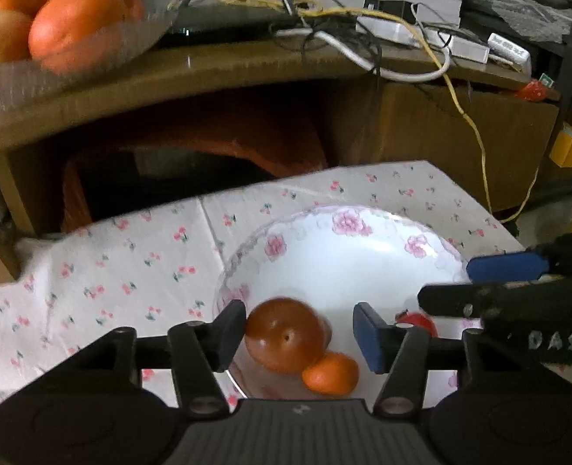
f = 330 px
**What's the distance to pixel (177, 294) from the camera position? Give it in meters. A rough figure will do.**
Approx. 0.23 meters.

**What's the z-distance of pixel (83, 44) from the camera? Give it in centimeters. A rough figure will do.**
Approx. 16 centimeters.

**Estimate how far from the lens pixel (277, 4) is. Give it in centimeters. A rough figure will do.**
Approx. 39 centimeters.

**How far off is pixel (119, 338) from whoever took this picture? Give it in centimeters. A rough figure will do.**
Approx. 8 centimeters.

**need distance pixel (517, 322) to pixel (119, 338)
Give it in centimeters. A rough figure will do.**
Approx. 13 centimeters.

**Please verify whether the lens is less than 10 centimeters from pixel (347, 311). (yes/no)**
No.

